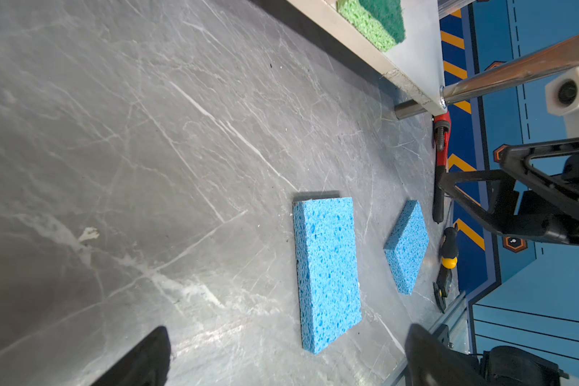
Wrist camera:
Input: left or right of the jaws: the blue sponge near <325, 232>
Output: right
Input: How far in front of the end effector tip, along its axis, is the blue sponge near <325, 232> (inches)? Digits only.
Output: 4.9
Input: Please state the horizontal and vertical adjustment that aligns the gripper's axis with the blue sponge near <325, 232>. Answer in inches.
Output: 1.3 right, 1.4 down
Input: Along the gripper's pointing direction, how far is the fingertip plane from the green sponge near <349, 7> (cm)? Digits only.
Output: 13.5
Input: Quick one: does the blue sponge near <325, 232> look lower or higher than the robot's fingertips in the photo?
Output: higher
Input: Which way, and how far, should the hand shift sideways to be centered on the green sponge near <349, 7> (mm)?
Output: 39 right
